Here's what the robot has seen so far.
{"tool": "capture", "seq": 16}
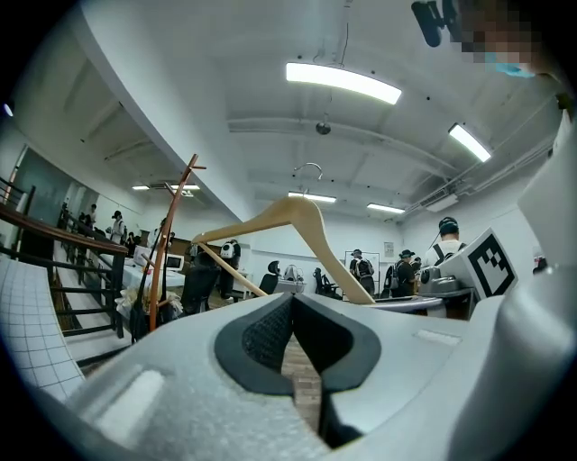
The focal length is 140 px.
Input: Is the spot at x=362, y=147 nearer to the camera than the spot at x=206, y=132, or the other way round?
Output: The spot at x=206, y=132.
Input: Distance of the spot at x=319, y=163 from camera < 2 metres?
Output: Nope.
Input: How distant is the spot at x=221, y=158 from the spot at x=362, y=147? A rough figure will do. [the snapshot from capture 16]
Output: ~2.6 metres.
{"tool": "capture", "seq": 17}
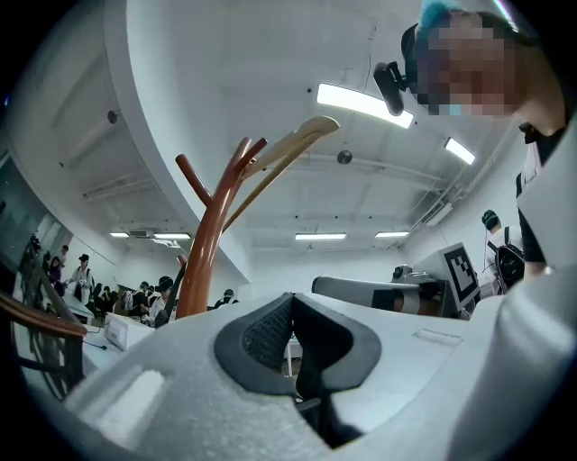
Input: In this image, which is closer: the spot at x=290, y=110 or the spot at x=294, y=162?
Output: The spot at x=290, y=110.
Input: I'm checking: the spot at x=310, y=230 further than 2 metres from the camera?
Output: Yep.
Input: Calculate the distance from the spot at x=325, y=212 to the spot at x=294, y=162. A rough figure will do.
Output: ~1.5 metres.
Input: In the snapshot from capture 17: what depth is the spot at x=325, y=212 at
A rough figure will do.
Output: ~3.3 metres.
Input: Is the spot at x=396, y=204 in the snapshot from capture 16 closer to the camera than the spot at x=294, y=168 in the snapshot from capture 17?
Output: Nope.
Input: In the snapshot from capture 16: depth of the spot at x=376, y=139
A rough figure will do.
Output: ~2.0 metres.
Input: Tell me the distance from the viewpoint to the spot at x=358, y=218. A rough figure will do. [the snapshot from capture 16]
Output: ~4.5 metres.
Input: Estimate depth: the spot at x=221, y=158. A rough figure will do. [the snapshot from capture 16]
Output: ~2.2 metres.
